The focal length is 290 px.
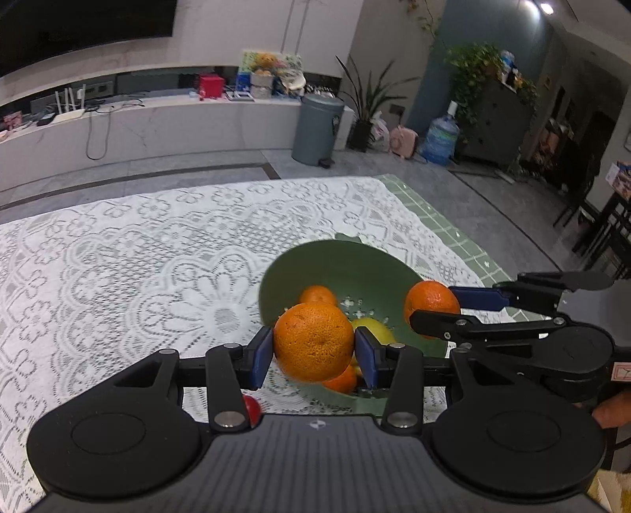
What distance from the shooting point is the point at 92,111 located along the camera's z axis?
110.8 cm

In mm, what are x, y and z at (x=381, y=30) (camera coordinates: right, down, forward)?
(475, -1721, 1629)

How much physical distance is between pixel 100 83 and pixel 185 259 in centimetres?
168.4

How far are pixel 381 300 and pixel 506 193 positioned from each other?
281.7 cm

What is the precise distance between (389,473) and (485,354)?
6.4cm

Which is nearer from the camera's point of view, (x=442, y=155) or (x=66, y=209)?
(x=66, y=209)

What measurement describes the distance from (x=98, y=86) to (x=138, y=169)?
0.653m

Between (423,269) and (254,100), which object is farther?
(254,100)

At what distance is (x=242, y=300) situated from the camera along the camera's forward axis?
1.182 ft

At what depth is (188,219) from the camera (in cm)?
45.4

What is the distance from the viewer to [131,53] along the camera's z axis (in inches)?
43.69

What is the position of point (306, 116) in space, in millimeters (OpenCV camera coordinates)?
(-58, -836, 1527)

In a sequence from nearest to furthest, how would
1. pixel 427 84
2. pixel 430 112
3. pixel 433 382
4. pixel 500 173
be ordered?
pixel 433 382, pixel 427 84, pixel 430 112, pixel 500 173

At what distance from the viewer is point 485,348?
129mm

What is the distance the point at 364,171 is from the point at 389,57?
1029mm

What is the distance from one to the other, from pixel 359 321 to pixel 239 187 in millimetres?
383

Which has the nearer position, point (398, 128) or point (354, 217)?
point (354, 217)

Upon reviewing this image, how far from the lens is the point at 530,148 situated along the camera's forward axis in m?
3.360

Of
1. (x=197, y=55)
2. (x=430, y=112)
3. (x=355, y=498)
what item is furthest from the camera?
(x=430, y=112)

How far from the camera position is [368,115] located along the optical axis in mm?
1942

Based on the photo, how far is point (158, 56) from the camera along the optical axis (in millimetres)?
1213

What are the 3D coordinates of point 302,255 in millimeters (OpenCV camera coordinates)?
(-16, -9, 335)

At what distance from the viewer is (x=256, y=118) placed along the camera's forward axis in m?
1.576
